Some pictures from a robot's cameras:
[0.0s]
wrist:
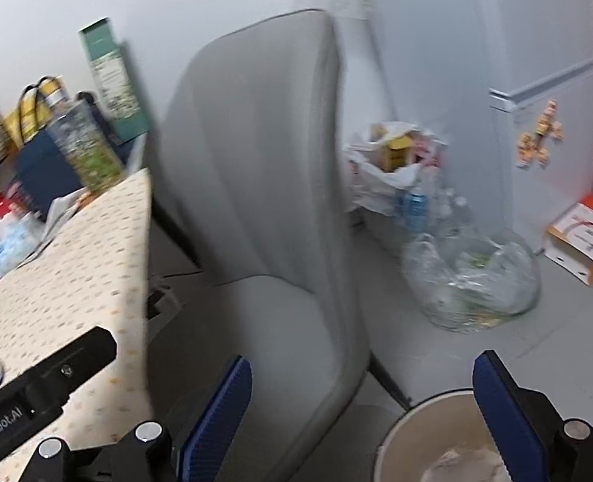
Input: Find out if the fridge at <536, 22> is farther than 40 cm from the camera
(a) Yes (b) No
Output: (a) Yes
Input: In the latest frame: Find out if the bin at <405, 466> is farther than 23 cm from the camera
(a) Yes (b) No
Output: (a) Yes
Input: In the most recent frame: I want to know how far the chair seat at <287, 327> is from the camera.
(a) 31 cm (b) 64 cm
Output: (b) 64 cm
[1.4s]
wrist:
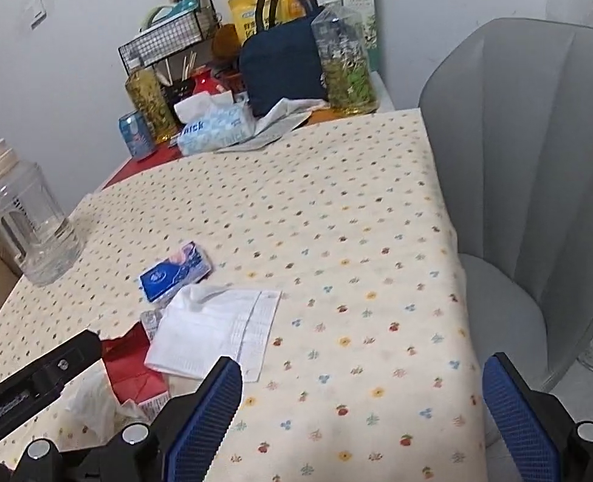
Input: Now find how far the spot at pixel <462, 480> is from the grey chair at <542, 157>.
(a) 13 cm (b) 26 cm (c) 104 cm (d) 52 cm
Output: (d) 52 cm
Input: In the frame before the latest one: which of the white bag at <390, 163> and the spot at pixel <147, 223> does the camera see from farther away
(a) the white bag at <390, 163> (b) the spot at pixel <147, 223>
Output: (a) the white bag at <390, 163>
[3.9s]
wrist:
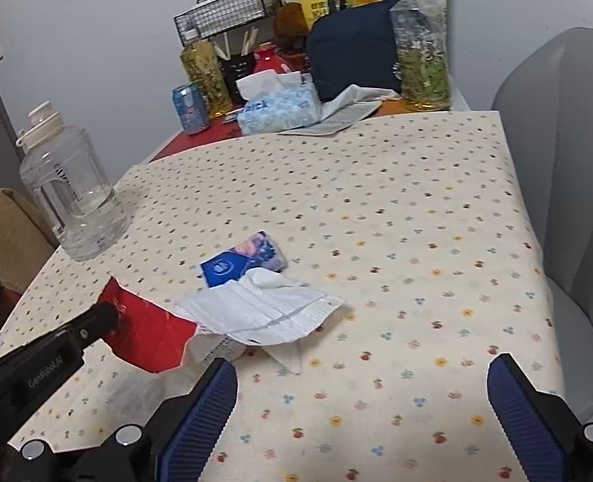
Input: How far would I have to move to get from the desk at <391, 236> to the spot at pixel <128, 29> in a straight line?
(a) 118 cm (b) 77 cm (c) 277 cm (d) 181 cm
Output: (a) 118 cm
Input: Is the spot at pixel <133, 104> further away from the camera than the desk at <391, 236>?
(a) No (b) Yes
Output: (b) Yes
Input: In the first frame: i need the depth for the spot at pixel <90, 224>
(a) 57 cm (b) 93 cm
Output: (a) 57 cm
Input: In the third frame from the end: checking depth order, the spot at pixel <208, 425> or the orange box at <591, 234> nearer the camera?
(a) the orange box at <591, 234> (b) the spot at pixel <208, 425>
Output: (b) the spot at pixel <208, 425>
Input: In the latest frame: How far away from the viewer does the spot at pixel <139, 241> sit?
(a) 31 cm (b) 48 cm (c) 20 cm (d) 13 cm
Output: (b) 48 cm
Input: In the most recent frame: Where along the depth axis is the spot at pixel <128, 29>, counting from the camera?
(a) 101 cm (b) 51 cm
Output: (a) 101 cm
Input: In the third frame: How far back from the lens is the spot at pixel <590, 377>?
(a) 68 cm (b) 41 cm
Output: (b) 41 cm
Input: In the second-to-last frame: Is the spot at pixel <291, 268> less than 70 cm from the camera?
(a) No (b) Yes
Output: (b) Yes
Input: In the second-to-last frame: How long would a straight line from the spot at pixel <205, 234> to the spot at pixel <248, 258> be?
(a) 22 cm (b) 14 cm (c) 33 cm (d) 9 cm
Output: (d) 9 cm
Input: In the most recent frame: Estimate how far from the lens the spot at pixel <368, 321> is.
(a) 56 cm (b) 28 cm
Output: (b) 28 cm
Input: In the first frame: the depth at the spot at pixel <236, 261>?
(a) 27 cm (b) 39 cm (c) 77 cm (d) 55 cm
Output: (c) 77 cm
